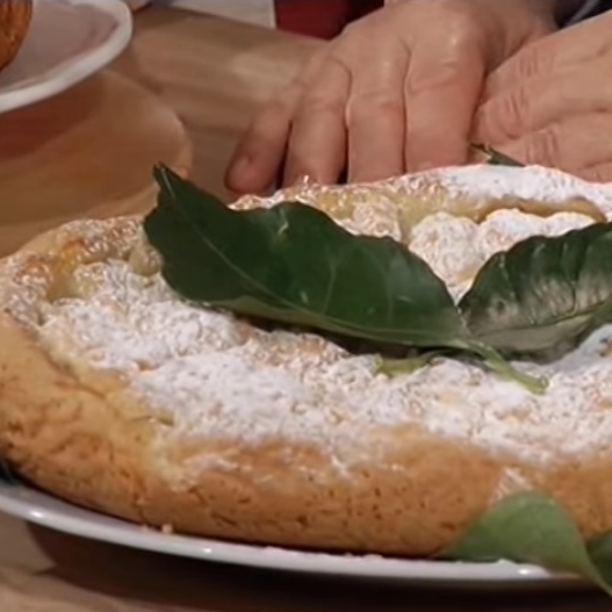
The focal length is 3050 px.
How far does the camera sit from the small green leaf @ column 297, row 268?
33.2 in.
How far does the camera sit from the leaf stem @ column 508, row 368?
32.1 in.
What's the overall length of the small green leaf @ column 297, row 268?
Roughly 3.6 in at its longest.
What's the 3D distance the small green leaf @ column 297, row 268 to the leaf stem @ column 508, row 368?
Around 2.7 in.
